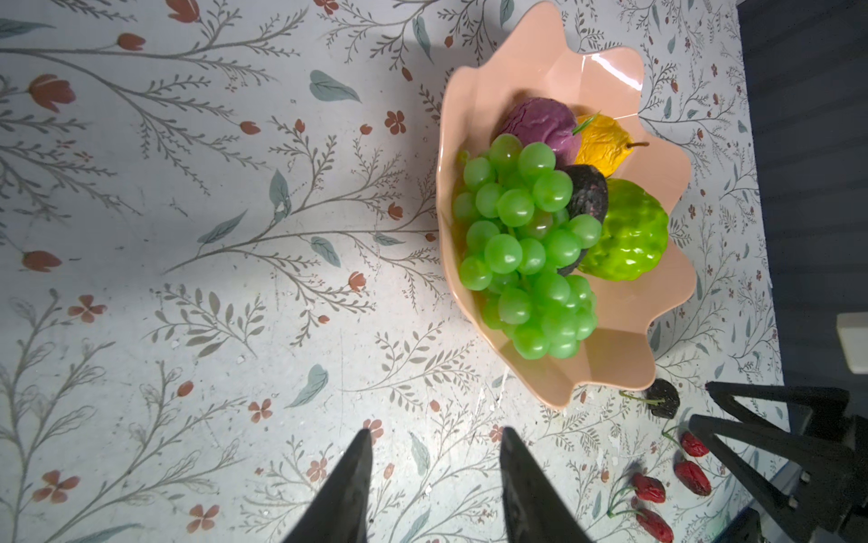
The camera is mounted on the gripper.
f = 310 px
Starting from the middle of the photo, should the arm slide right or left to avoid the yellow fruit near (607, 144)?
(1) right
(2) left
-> 2
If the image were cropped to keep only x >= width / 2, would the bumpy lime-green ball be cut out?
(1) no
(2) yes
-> 1
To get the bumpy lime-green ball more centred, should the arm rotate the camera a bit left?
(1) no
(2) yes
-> 1
